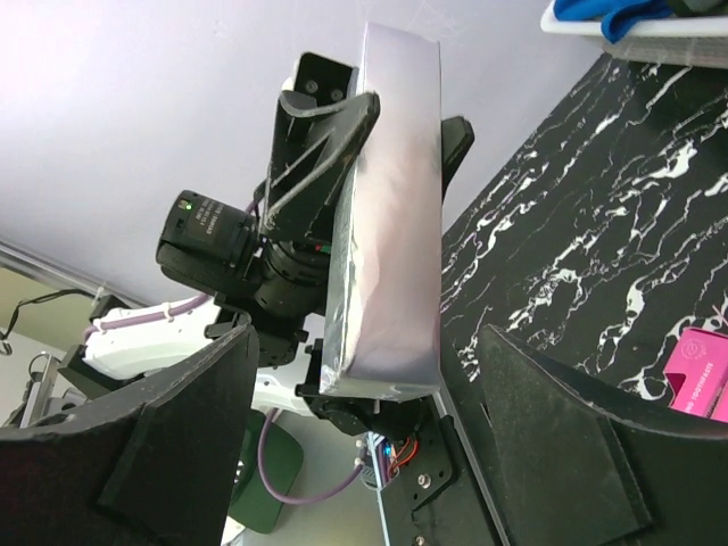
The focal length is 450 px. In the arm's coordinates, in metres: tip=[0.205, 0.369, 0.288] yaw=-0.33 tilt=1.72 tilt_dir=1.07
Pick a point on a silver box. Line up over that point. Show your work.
Silver box: at (382, 309)
Spot straight below the gripper: (405, 360)
Error right in the picture ~ 0.004 m
Error up in the picture ~ 0.014 m
Picture right, in the arm's axes = (cos(yaw), sin(yaw)) = (cos(-0.33), sin(-0.33)) = (0.946, -0.324)
Picture up, in the arm's axes = (-sin(yaw), cos(yaw)) = (0.324, 0.946)
Move = error right * picture right + error up * picture up = 0.004 * (0.946, -0.324) + 0.014 * (0.324, 0.946) = (0.008, 0.012) m
New position = tip + move = (0.205, 0.369) + (0.008, 0.012) = (0.213, 0.381) m
Distance to move = sqrt(0.008**2 + 0.012**2) = 0.014 m
Lined up already (within 0.02 m)? 0.014 < 0.02, so yes
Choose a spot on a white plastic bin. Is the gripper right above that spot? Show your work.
White plastic bin: at (701, 50)
Spot straight below the gripper: (405, 360)
Error right in the picture ~ 0.214 m
Error up in the picture ~ 0.328 m
Picture right, in the arm's axes = (cos(yaw), sin(yaw)) = (cos(-0.33), sin(-0.33)) = (0.946, -0.324)
Picture up, in the arm's axes = (-sin(yaw), cos(yaw)) = (0.324, 0.946)
Move = error right * picture right + error up * picture up = 0.214 * (0.946, -0.324) + 0.328 * (0.324, 0.946) = (0.309, 0.241) m
New position = tip + move = (0.205, 0.369) + (0.309, 0.241) = (0.514, 0.610) m
Distance to move = sqrt(0.309**2 + 0.241**2) = 0.392 m
Lined up (within 0.02 m)? 0.392 >= 0.02, so no
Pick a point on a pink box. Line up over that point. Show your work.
Pink box: at (696, 370)
Spot straight below the gripper: (405, 360)
Error right in the picture ~ 0.049 m
Error up in the picture ~ 0.078 m, after correcting for the viewing angle (in raw pixels, the point is below the landing spot)
Picture right, in the arm's axes = (cos(yaw), sin(yaw)) = (cos(-0.33), sin(-0.33)) = (0.946, -0.324)
Picture up, in the arm's axes = (-sin(yaw), cos(yaw)) = (0.324, 0.946)
Move = error right * picture right + error up * picture up = 0.049 * (0.946, -0.324) + 0.078 * (0.324, 0.946) = (0.072, 0.058) m
New position = tip + move = (0.205, 0.369) + (0.072, 0.058) = (0.277, 0.427) m
Distance to move = sqrt(0.072**2 + 0.058**2) = 0.092 m
Lined up already (within 0.02 m)? 0.092 >= 0.02, so no
